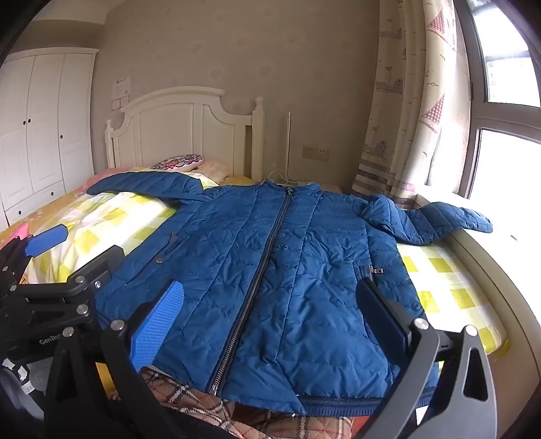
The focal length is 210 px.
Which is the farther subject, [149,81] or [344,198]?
[149,81]

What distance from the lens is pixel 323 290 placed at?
28.5 centimetres

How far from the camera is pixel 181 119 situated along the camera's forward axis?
132.3 cm

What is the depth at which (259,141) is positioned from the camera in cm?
132.0

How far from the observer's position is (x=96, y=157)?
5.109ft

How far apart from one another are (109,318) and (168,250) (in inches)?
7.42

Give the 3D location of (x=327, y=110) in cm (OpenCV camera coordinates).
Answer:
(36.8, -72.6, 119.3)

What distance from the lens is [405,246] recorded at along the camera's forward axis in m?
0.435

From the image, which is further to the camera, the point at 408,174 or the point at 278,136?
the point at 278,136

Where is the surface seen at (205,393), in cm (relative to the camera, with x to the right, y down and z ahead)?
(-6.7, 17.8, 15.5)

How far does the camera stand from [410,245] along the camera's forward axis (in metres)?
0.439

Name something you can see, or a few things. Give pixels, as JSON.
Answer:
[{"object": "plaid blanket", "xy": [209, 411]}]

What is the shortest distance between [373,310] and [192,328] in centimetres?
20.5

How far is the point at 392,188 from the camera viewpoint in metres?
0.697

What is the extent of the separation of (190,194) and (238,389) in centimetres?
52.3

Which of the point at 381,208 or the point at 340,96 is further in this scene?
the point at 340,96

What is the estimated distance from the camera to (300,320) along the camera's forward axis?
22.8 centimetres

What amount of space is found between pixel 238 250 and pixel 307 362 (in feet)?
0.776
